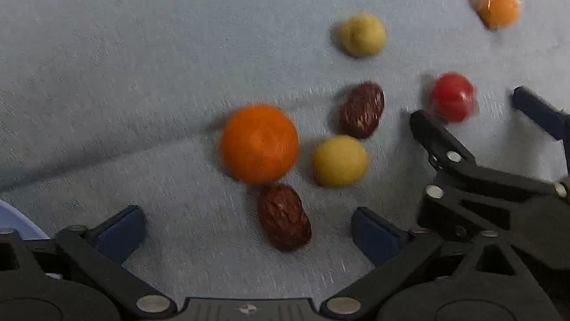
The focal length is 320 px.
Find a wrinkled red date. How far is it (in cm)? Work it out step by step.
Location: (285, 222)
Endpoints: (270, 185), (295, 248)
Size in pixels = √((295 - 270)² + (248 - 185)²) = 68 px
Physical size ≈ 3.1 cm
Distance = focal length × physical size / size in pixels = 320 × 3.1 / 68 = 14.6 cm
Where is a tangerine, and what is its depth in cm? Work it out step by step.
Location: (259, 147)
Endpoints: (241, 108), (277, 179)
Size in pixels = √((277 - 241)² + (179 - 108)²) = 80 px
Physical size ≈ 3.5 cm
Distance = focal length × physical size / size in pixels = 320 × 3.5 / 80 = 14.0 cm
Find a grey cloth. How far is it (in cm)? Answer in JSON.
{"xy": [77, 79], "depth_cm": 15.8}
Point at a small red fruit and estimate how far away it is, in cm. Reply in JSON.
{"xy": [454, 102], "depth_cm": 15.9}
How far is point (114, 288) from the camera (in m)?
0.064
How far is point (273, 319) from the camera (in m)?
0.056
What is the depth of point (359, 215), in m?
0.131
